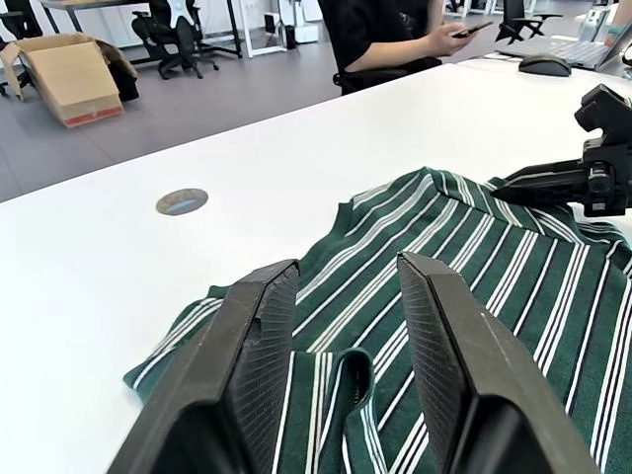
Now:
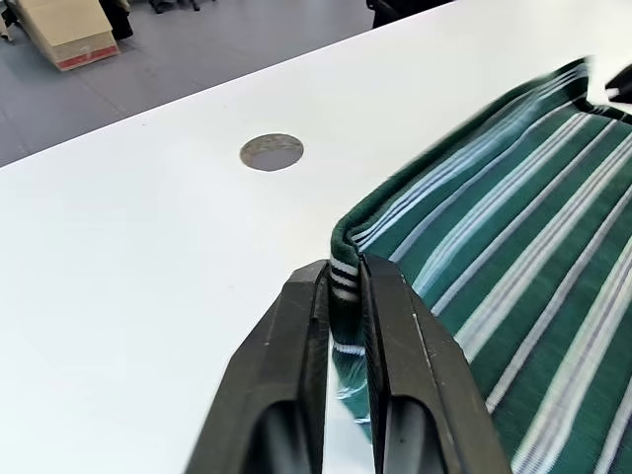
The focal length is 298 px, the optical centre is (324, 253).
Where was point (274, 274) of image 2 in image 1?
[148, 298]
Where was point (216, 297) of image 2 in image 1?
[96, 316]
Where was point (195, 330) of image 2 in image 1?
[69, 341]
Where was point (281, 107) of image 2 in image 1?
[206, 167]
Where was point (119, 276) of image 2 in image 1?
[27, 298]
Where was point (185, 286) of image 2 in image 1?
[74, 307]
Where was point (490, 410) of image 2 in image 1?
hidden
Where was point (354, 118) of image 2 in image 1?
[261, 177]
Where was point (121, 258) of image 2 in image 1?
[33, 284]
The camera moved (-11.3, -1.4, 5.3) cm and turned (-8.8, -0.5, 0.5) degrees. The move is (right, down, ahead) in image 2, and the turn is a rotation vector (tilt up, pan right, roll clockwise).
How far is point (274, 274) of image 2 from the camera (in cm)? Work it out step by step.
In image 1: (148, 298)
Lens distortion: small
With the camera's turn undone = (148, 298) rotated by (8.8, 0.5, -0.5) degrees = (154, 253)
Parallax in x = 154 - 274 = -120 px
Pixels from centre = 154 - 324 = -170 px
Depth = (focal length · move right - pixels from centre · move ahead) / parallax = (298 · (-11.3) - (-170) · 5.3) / (-120) = (-3367.4 - (-901)) / (-120) = -2466.4 / (-120) = 20.6 cm
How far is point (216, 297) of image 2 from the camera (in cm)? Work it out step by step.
In image 1: (96, 316)
Lens distortion: small
With the camera's turn undone = (96, 316) rotated by (8.8, 0.5, -0.5) degrees = (105, 271)
Parallax in x = 105 - 216 = -111 px
Pixels from centre = 105 - 324 = -219 px
Depth = (focal length · move right - pixels from centre · move ahead) / parallax = (298 · (-11.3) - (-219) · 5.3) / (-111) = (-3367.4 - (-1160.7)) / (-111) = -2206.7 / (-111) = 19.9 cm
